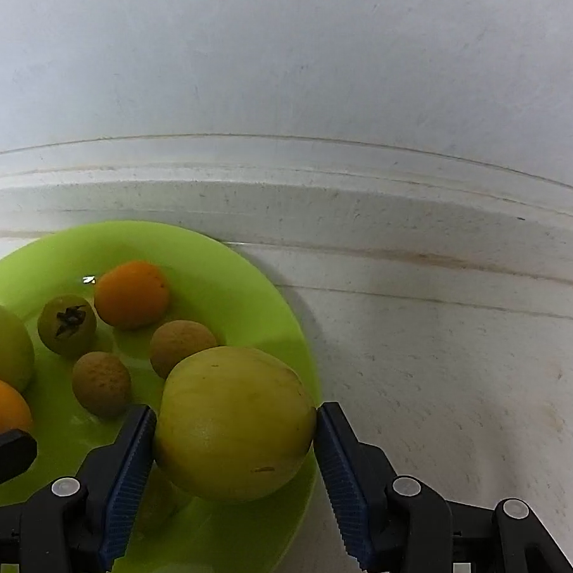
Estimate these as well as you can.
[request] In a horizontally flipped copy of this photo, is the green fruit located at (65, 326) to the left or right of the big yellow-green fruit located at (234, 432)?
[reply] Right.
[request] If the green fruit located at (65, 326) is struck on the side facing away from the big yellow-green fruit located at (234, 432), which way does it get knocked from the camera's view, left or right?
[reply] Right.
[request] Calling sorted(objects, key=lambda o: o.y) on pixel coordinates with y pointing down, which is first, the big yellow-green fruit located at (234, 432) or the green fruit located at (65, 326)?
[reply] The green fruit.
[request] For the big yellow-green fruit located at (234, 432) and the green fruit located at (65, 326) to be equally far from the camera by moving only the green fruit located at (65, 326), should the green fruit located at (65, 326) go away from the camera or toward the camera?
[reply] Toward the camera.
